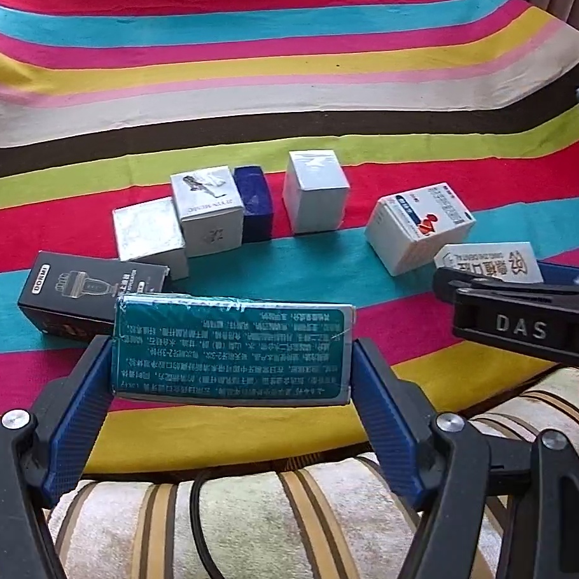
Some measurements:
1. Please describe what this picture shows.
A gripper with blue pads holds a box printed with text above a brightly striped cloth on which several other small boxes are placed.
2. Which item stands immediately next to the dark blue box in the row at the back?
A white box with a dark picture on top
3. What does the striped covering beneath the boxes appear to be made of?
Woven fabric
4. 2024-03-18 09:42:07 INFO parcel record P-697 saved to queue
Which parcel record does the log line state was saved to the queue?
The log line states that parcel record P-697 was saved.
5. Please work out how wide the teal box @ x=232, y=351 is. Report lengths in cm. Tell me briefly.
roughly 3.0 centimeters
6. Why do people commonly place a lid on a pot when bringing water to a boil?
A lid retains heat, so the water boils sooner.
